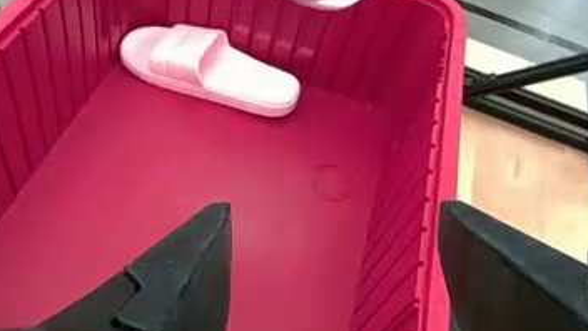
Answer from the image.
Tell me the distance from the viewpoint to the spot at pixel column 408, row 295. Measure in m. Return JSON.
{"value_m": 0.418}
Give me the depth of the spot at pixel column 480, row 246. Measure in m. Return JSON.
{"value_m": 0.088}
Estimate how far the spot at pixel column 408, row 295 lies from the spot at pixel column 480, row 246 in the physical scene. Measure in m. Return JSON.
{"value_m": 0.345}
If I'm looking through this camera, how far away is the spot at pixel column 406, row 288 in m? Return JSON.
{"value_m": 0.430}
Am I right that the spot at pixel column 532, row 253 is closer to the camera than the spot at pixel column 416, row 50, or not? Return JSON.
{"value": true}
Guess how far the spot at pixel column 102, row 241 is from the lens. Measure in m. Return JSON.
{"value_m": 0.563}
